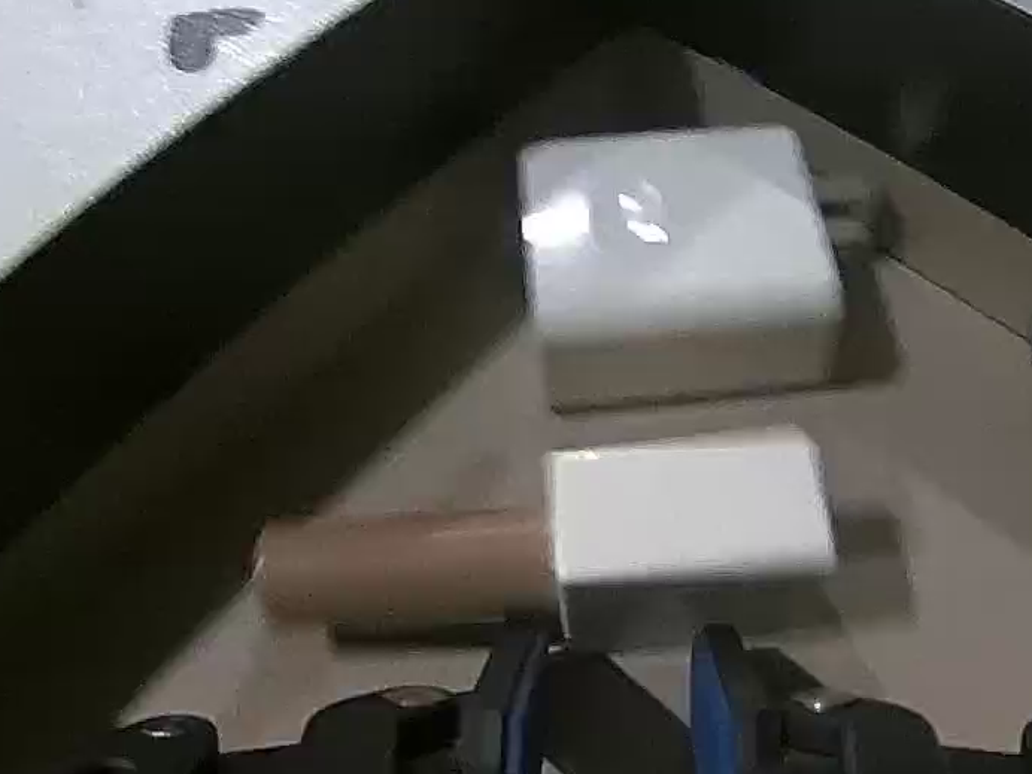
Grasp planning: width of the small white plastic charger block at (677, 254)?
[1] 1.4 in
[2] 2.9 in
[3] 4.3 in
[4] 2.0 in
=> [4]
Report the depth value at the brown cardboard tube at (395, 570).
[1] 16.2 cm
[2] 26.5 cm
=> [1]
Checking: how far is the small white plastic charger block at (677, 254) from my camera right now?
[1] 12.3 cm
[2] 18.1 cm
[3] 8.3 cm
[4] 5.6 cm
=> [2]
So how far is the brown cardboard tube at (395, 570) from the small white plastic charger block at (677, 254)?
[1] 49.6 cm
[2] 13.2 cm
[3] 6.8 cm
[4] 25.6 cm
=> [3]
